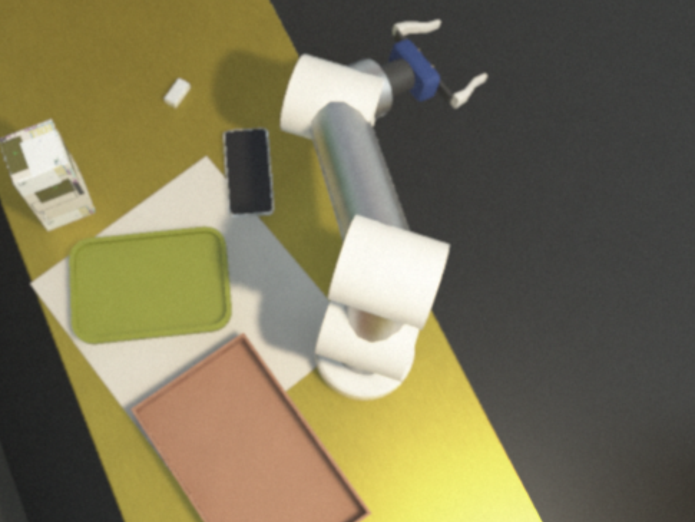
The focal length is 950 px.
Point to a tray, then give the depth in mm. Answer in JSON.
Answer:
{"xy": [251, 465], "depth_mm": 1303}

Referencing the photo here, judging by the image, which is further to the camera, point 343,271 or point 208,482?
point 208,482

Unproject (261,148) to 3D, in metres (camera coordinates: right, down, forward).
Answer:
(-0.132, -0.172, 1.444)

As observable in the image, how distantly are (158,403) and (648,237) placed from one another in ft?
4.61

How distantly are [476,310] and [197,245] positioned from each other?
0.98 meters

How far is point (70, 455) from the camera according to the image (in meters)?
2.06

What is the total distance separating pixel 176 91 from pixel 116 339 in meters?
0.40

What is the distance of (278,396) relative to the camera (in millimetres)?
1334

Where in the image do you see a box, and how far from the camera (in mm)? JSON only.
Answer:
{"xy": [46, 175], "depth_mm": 1240}

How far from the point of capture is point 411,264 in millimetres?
1077

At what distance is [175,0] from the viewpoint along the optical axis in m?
1.53

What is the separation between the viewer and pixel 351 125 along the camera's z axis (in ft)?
3.98

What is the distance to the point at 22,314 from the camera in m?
2.15

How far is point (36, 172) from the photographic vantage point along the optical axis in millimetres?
1227

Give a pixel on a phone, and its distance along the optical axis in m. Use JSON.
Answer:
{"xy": [248, 172], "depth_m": 1.431}

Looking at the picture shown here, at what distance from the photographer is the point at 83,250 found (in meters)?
1.39

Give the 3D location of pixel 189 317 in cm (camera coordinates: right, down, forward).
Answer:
(-22.9, 8.2, 136.2)

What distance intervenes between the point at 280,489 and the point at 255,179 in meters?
0.46
